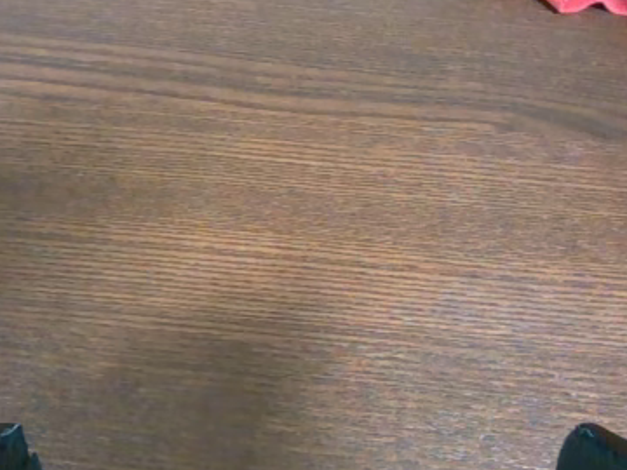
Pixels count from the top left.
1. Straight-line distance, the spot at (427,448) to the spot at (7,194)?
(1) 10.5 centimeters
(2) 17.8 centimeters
2
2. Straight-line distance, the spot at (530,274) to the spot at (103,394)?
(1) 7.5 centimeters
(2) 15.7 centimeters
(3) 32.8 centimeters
2
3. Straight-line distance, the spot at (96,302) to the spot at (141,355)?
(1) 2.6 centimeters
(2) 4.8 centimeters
1
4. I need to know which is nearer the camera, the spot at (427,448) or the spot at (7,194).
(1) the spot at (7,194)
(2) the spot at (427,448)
2
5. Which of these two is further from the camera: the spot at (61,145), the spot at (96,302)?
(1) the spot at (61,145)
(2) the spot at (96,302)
1
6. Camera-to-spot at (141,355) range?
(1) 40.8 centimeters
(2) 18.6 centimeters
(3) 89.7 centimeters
2
